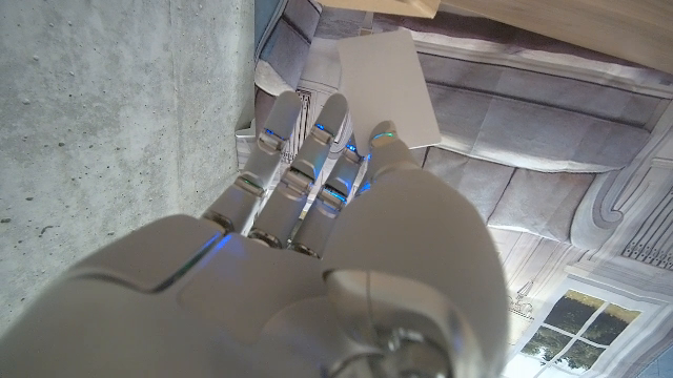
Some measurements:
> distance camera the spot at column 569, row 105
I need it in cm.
45.7 cm
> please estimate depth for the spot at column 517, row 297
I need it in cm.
65.3 cm
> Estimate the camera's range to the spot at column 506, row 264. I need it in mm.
626 mm
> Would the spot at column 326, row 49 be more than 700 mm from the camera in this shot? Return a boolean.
false
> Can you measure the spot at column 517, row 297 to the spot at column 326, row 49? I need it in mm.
789 mm
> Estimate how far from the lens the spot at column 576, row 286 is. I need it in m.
0.593 m
